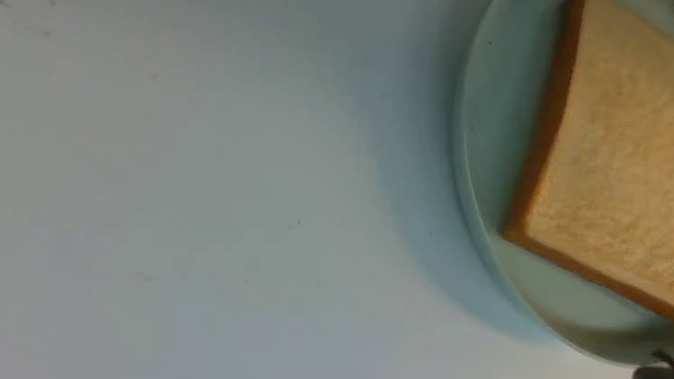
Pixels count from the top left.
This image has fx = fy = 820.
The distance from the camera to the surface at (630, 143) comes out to 342 mm.
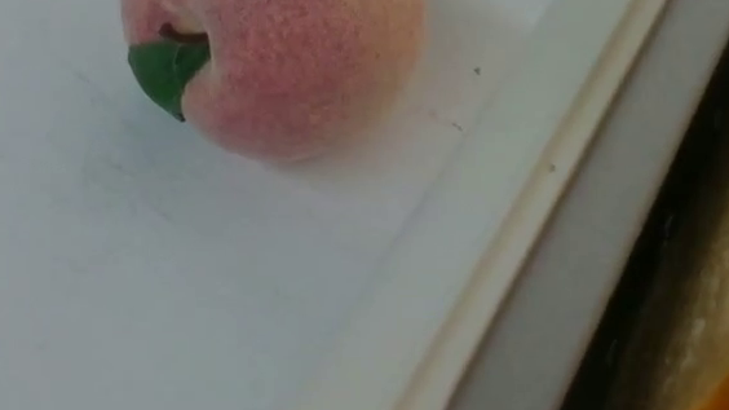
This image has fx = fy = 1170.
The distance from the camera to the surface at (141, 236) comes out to 327 mm.
